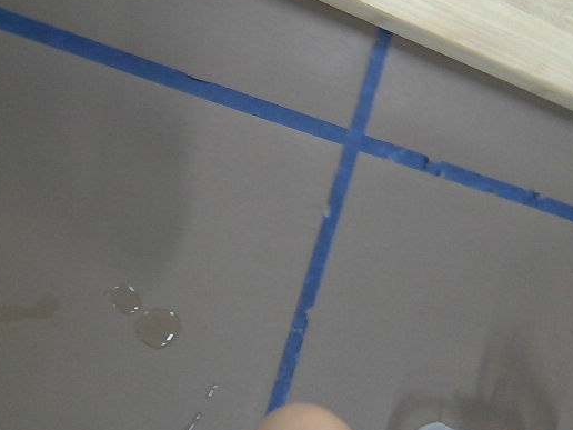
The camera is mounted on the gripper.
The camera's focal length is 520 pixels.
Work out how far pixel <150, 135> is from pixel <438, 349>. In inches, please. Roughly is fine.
About 9 in apart.
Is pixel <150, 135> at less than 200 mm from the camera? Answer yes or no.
no
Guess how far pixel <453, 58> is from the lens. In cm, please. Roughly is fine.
The depth is 32 cm.
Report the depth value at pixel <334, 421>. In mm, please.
Roughly 176 mm.
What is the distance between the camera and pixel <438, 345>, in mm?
It's about 326 mm away.
